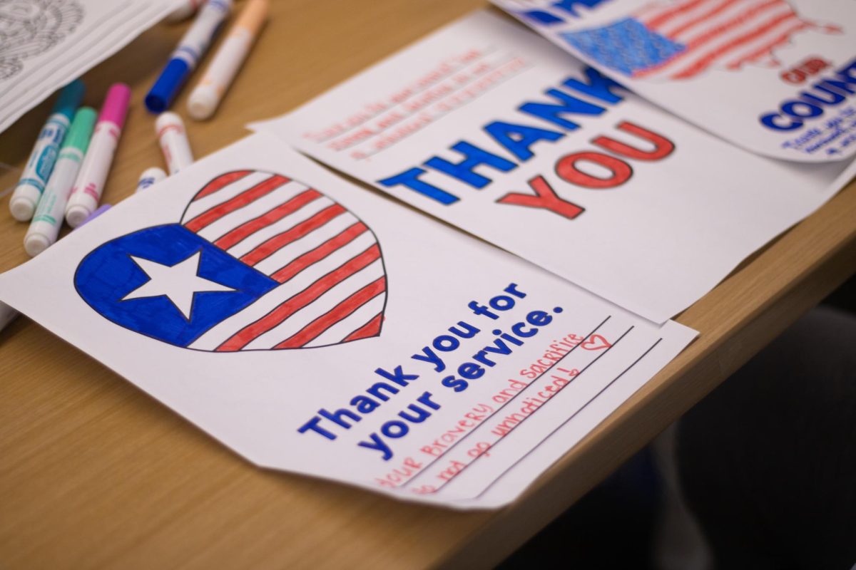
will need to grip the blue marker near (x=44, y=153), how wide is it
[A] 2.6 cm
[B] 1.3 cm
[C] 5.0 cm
[B] 1.3 cm
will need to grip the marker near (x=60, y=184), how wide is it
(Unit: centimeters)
1.3 cm
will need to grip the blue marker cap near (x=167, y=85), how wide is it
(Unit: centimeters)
1.5 cm
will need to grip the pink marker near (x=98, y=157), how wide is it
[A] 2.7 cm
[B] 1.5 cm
[B] 1.5 cm
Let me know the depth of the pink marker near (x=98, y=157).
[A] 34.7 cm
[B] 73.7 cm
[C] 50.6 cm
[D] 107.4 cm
[B] 73.7 cm
